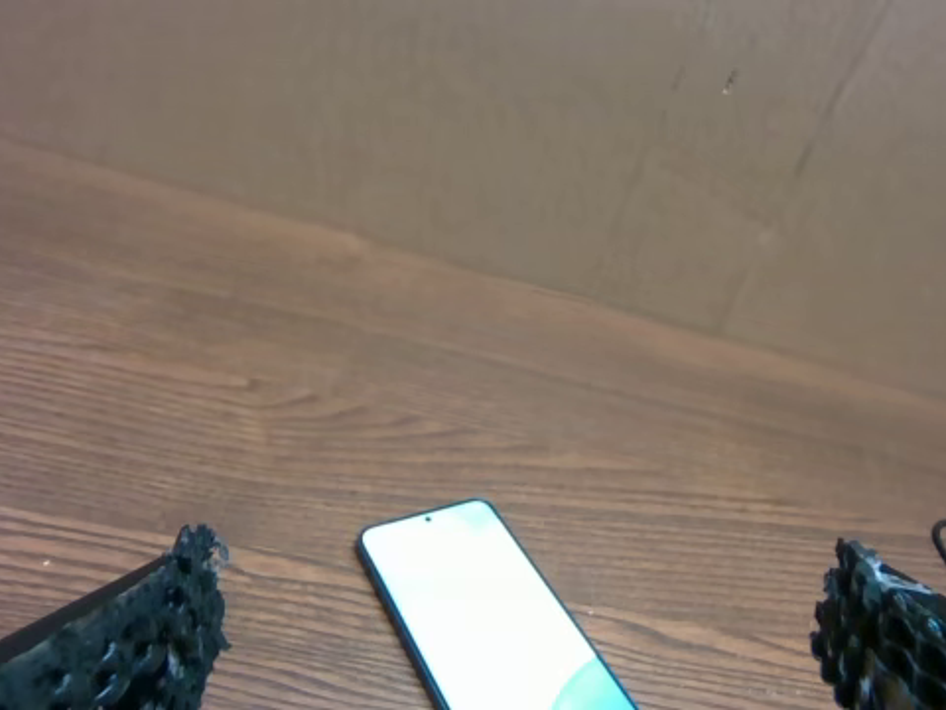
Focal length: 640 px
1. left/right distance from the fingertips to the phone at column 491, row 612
Left by 1.7 centimeters.
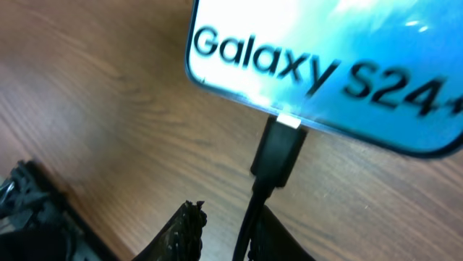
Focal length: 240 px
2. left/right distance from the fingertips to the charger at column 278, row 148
Right by 1.6 centimeters.
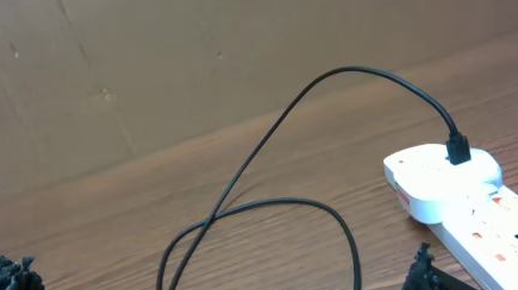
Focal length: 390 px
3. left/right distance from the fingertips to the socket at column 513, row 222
Right by 20.3 centimeters.
